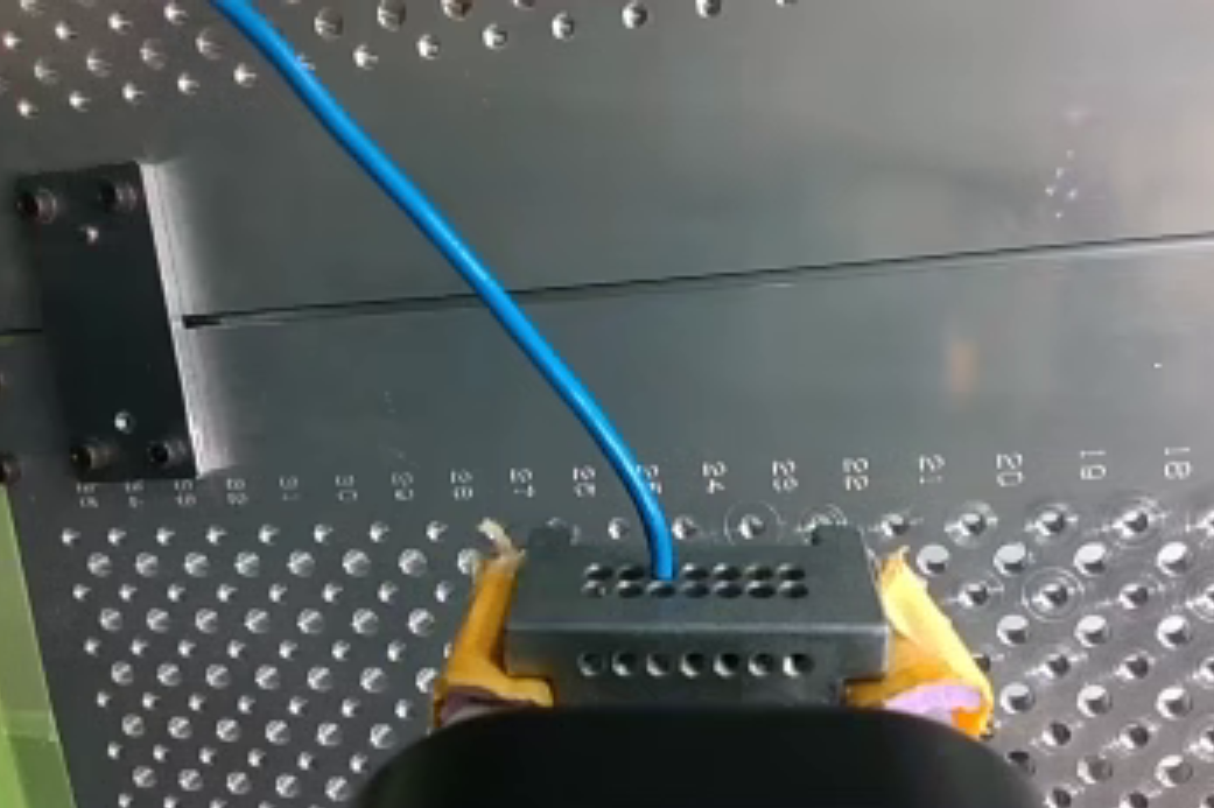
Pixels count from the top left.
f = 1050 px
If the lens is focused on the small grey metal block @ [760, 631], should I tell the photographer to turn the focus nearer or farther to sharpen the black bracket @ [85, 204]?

farther

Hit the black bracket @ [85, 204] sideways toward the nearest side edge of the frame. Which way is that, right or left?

left

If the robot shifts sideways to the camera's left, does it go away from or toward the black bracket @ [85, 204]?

toward

